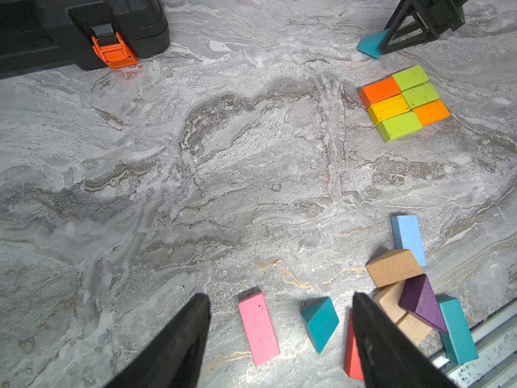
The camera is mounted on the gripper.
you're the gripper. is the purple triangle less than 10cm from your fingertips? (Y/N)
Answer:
N
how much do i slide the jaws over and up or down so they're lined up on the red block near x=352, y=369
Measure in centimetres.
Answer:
right: 7.7 / down: 18.9
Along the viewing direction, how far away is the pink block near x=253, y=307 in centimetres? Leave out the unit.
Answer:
24.1
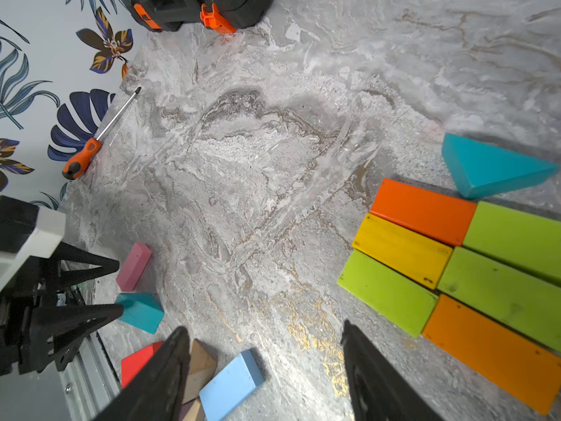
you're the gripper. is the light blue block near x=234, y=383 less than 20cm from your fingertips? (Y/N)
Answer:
Y
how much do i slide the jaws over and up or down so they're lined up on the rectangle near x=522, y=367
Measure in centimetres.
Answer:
right: 14.1 / down: 4.5
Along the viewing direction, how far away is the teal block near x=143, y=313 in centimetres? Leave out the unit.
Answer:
28.5
